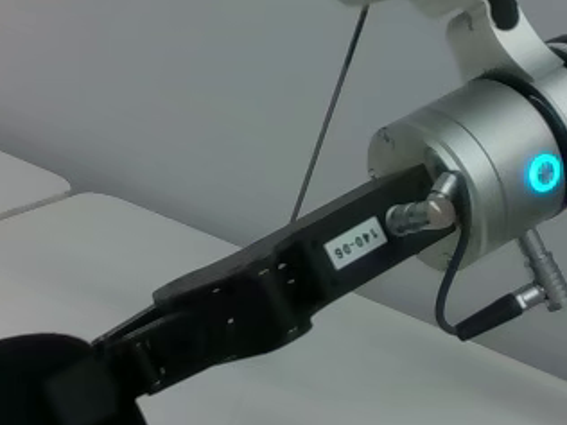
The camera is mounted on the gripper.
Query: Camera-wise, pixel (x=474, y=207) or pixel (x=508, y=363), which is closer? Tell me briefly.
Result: The nearer one is pixel (x=474, y=207).
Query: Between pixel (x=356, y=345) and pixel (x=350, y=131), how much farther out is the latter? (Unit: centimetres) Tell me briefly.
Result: About 11.1 cm.
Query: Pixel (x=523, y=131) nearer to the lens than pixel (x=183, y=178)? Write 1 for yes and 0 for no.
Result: 1
